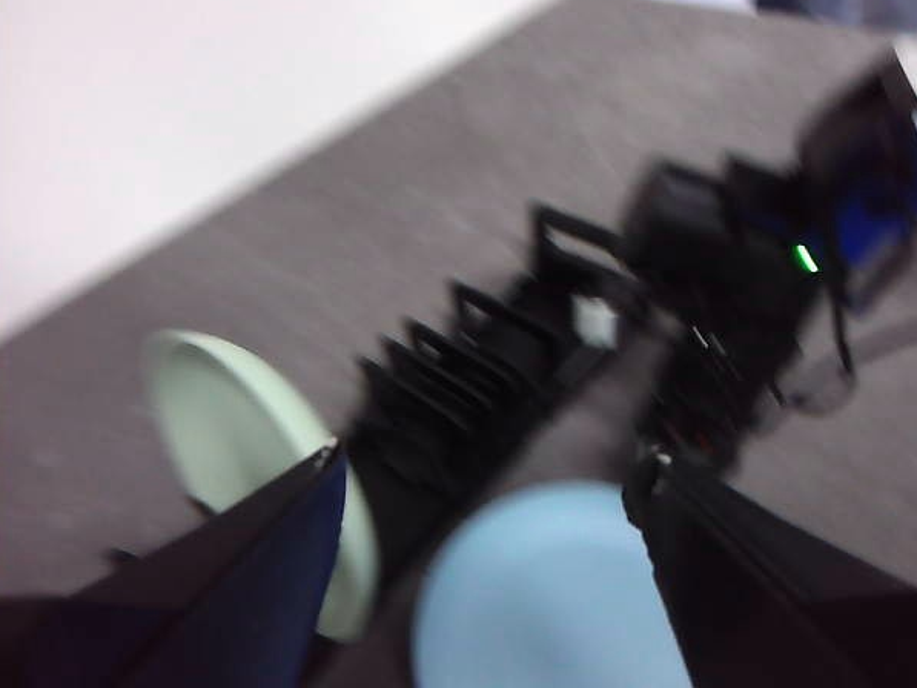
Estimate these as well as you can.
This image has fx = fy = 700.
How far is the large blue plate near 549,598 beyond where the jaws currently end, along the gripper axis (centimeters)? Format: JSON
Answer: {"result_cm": 24.0}
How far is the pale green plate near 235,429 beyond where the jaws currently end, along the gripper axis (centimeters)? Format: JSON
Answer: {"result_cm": 27.7}
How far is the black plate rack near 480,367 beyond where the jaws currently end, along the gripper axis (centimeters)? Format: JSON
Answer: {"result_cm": 33.2}
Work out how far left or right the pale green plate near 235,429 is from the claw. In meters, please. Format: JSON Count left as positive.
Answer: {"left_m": 0.162}
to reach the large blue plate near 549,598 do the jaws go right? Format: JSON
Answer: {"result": true}
